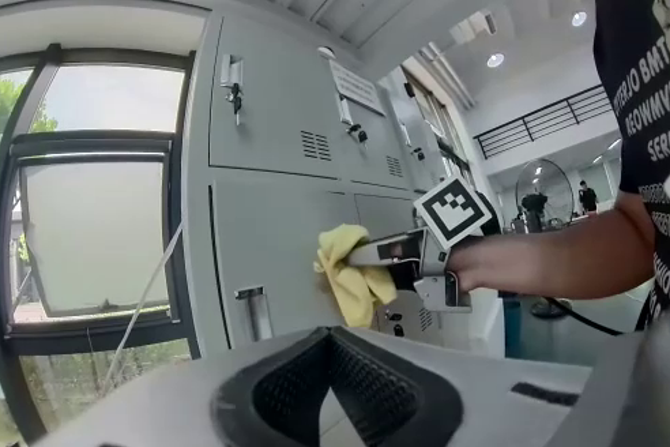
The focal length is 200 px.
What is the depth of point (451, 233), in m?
0.202
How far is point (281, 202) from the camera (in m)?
0.330
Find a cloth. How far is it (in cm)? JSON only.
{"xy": [347, 274], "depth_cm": 28.9}
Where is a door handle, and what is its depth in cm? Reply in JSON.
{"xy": [251, 314], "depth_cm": 24.9}
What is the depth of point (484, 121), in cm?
480.1
